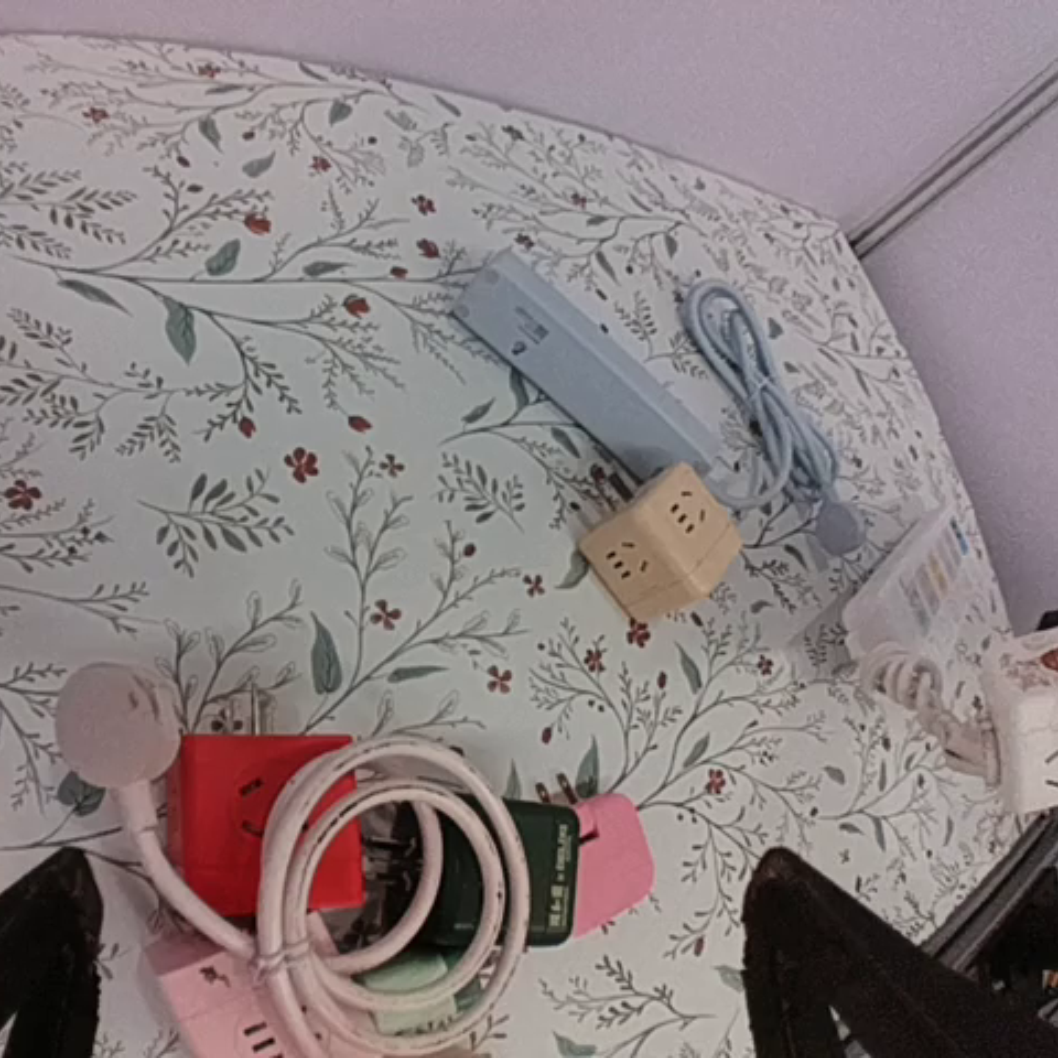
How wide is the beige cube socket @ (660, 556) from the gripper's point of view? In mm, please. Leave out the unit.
73

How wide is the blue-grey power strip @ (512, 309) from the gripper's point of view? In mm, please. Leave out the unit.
46

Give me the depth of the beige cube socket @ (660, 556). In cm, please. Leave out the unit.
35.2

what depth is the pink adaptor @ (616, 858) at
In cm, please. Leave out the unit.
31.6

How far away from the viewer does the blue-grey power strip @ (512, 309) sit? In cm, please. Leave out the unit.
39.6

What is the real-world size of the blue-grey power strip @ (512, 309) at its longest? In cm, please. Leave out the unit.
15.4

